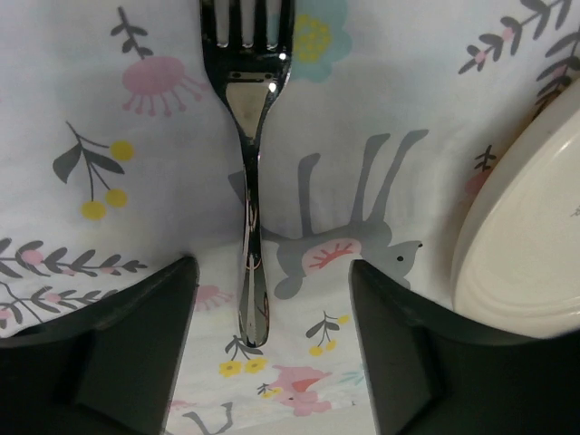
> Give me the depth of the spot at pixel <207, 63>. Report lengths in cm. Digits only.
10.0
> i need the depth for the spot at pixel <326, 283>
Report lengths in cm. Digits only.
16.9
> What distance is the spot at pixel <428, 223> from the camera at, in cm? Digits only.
15.6
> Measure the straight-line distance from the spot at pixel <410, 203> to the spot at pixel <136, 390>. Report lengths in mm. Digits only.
118
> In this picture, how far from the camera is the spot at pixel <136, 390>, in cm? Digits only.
8.9
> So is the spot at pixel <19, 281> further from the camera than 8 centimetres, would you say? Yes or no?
Yes.
